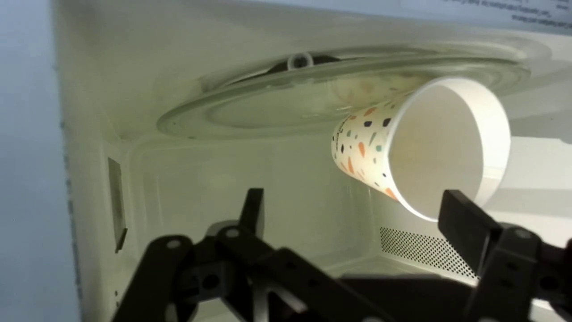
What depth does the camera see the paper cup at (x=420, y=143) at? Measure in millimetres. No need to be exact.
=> 269 mm
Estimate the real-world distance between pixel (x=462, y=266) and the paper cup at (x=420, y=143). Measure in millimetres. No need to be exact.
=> 167 mm
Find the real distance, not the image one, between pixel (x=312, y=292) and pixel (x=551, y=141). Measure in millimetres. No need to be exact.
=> 297 mm
